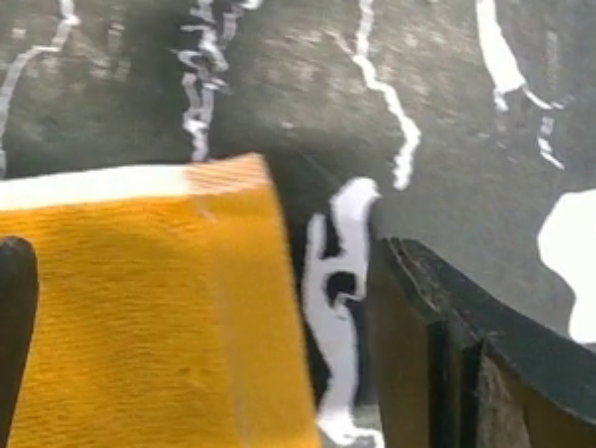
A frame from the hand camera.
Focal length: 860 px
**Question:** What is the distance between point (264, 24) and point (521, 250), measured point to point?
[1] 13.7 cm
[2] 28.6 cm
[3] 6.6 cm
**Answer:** [3]

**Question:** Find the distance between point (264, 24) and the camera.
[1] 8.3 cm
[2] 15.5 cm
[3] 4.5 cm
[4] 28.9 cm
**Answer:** [2]

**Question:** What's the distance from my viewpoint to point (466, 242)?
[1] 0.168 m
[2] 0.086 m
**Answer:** [1]

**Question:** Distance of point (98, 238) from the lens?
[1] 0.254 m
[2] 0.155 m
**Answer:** [2]

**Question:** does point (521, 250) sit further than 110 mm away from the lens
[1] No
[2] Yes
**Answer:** [2]

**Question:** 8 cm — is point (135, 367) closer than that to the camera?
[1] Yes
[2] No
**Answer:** [2]

